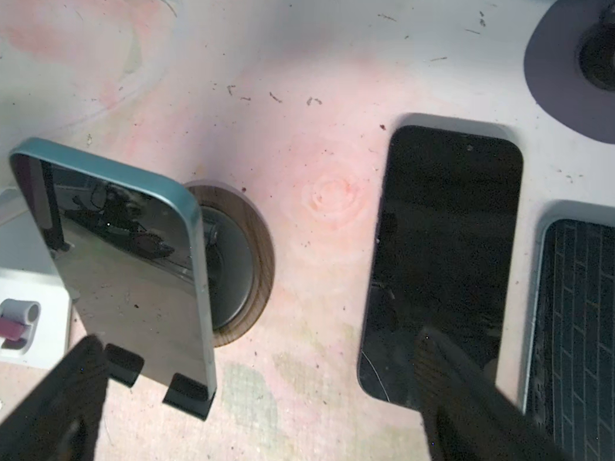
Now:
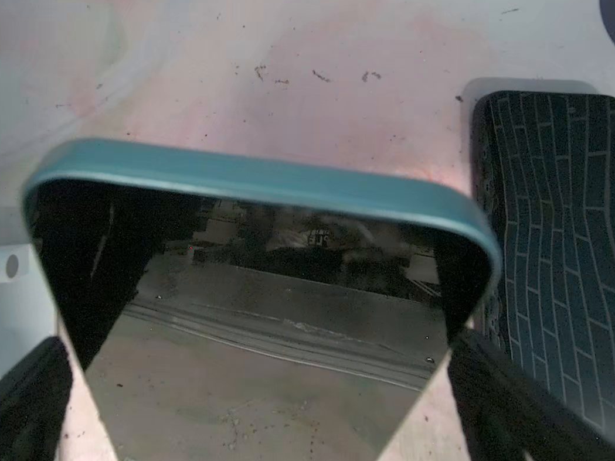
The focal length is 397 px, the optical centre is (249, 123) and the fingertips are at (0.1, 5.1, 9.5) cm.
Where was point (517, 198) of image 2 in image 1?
[409, 211]
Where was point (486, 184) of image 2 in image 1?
[387, 196]
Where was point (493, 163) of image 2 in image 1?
[394, 181]
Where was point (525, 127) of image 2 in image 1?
[423, 155]
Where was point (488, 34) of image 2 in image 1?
[417, 76]
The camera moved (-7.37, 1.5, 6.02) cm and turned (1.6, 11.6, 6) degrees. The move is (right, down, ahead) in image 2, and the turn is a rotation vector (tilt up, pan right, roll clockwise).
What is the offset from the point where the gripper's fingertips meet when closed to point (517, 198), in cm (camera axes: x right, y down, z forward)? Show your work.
In image 1: (409, 211)
Lens distortion: small
Corrected for the turn = (409, 211) rotated by (-1.6, -11.6, -6) degrees = (331, 205)
Disparity in x = 331 - 517 = -186 px
Pixels from centre = 331 - 249 = 82 px
Depth = (focal length * move right - pixels from centre * move ahead) / disparity = (397 * (-7.37) - 82 * 6.02) / (-186) = (-2925.89 - 493.64) / (-186) = -3419.53 / (-186) = 18.4 cm
Right of the camera ~ 12.4 cm
Down from the camera ~ 3.3 cm
Offset = (right, down, depth) - fingertips = (12.4, 3.3, 18.4) - (0.1, 5.1, 9.5) = (12.3, -1.8, 8.9) cm
Between the fingers? no
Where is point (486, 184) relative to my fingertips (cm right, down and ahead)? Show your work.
In image 1: (387, 196)
Lens distortion: small
Corrected for the turn = (387, 196) rotated by (-1.6, -11.6, -6) degrees = (309, 194)
Disparity in x = 309 - 486 = -177 px
Pixels from centre = 309 - 249 = 60 px
Depth = (focal length * move right - pixels from centre * move ahead) / disparity = (397 * (-7.37) - 60 * 6.02) / (-177) = (-2925.89 - 361.2) / (-177) = -3287.09 / (-177) = 18.6 cm
Right of the camera ~ 11.1 cm
Down from the camera ~ 2.6 cm
Offset = (right, down, depth) - fingertips = (11.1, 2.6, 18.6) - (0.1, 5.1, 9.5) = (11.0, -2.5, 9.1) cm
Between the fingers? no
